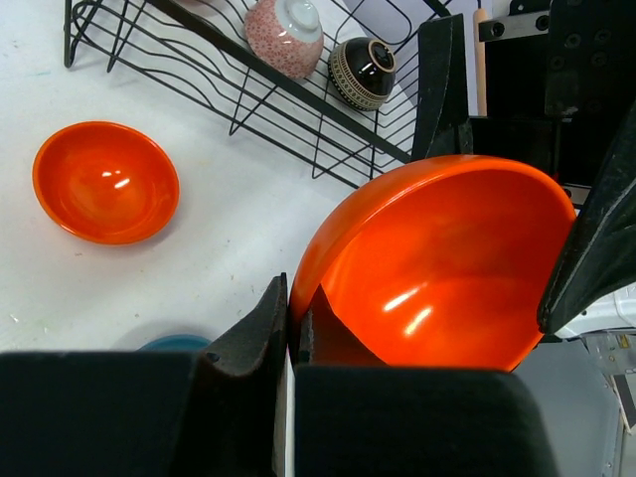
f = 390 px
Between pixel <386, 200> and pixel <492, 308>, the nearer to the camera turns out to be pixel <386, 200>.
The camera is separated from pixel <391, 242> by 17cm.
Weighing pixel <79, 57> against pixel <297, 212> for camera distance, the nearer is pixel <79, 57>.
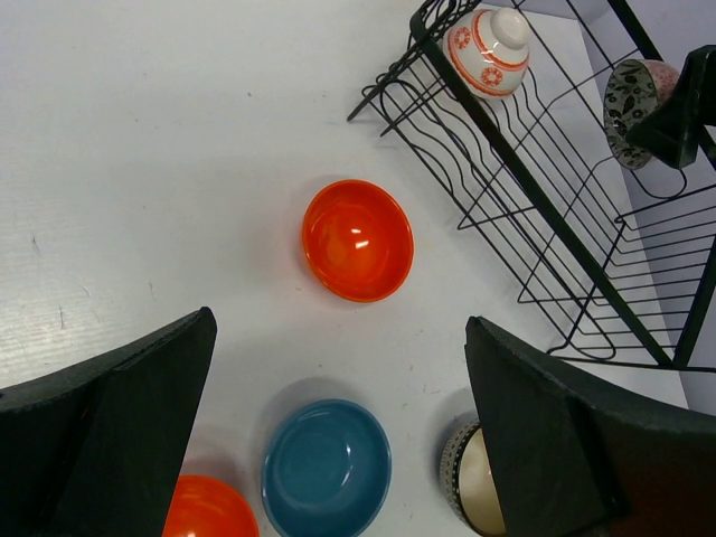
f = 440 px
Between pixel <468, 176> and pixel <60, 48>, the nearer to the camera turns out to be pixel <60, 48>.
The camera is separated from pixel <542, 166> by 61cm.
Weighing pixel <169, 444> against pixel <583, 309> for camera distance, the nearer is pixel <169, 444>.
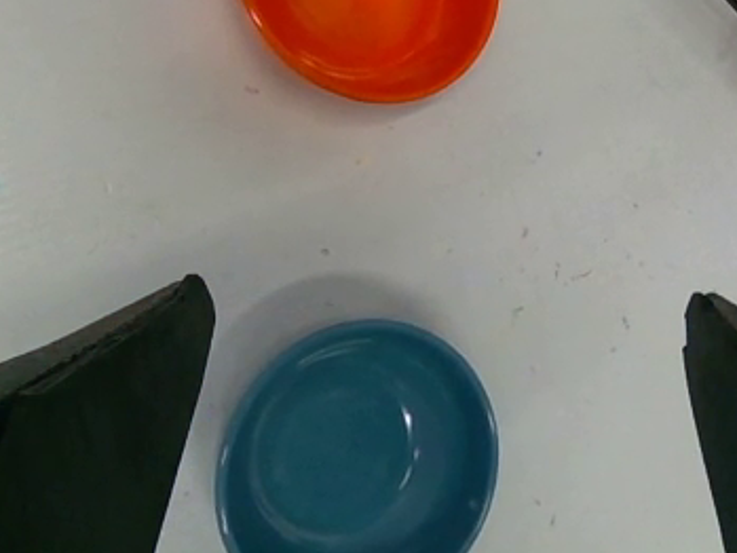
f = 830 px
Between pixel <474, 488> and pixel <51, 499>, the nearer to the camera turns out to be pixel <51, 499>.
The camera is separated from pixel <725, 102> by 45cm.
Weighing pixel <157, 112> against pixel <615, 106> for camera distance, the nearer is pixel <157, 112>.
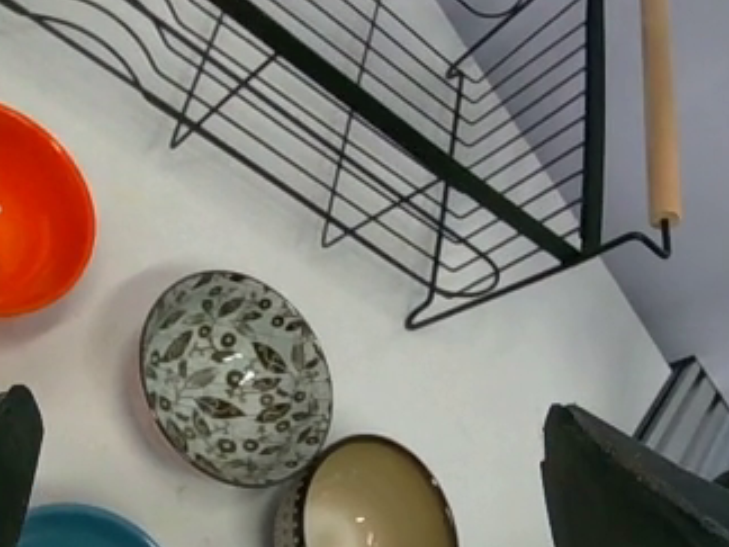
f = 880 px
The camera is separated from pixel <1, 264> by 42cm.
Weighing pixel <718, 257> against pixel <439, 257> for camera distance, the nearer is pixel <439, 257>.
